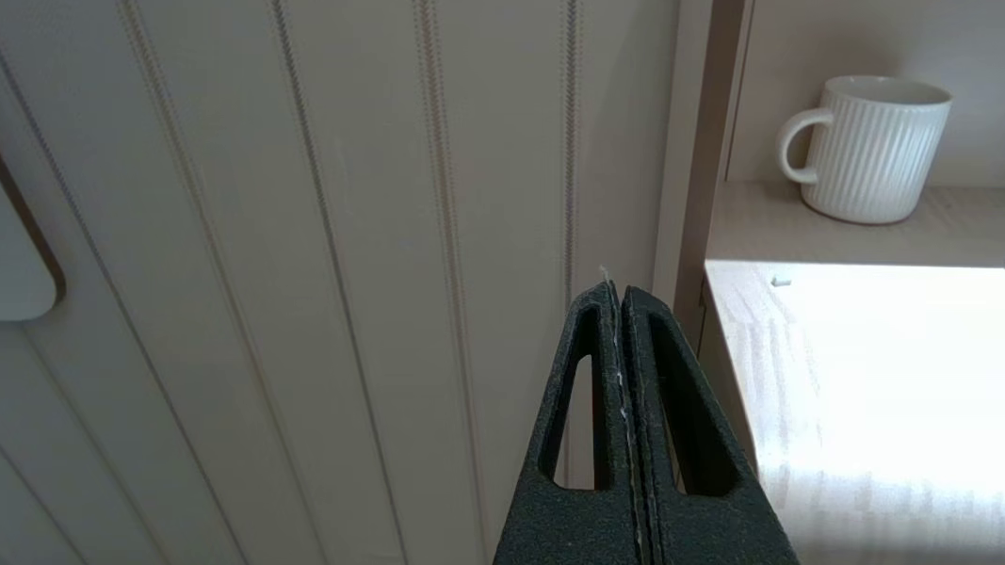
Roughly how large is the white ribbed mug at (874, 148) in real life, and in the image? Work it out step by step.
Actual span ≈ 11.5 cm
Edges: (790, 120), (929, 166)
Span in the image = √((929 - 790)² + (166 - 120)²) = 146 px
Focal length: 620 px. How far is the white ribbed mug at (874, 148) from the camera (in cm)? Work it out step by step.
Depth = focal length · actual span / span in the image = 620 · 11.5 / 146 = 48.8 cm
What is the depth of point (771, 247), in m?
0.460
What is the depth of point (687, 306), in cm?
44.0
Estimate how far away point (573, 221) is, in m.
0.650
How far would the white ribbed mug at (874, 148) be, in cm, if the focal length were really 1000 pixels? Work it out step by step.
Depth = focal length · actual span / span in the image = 1000 · 11.5 / 146 = 78.8 cm
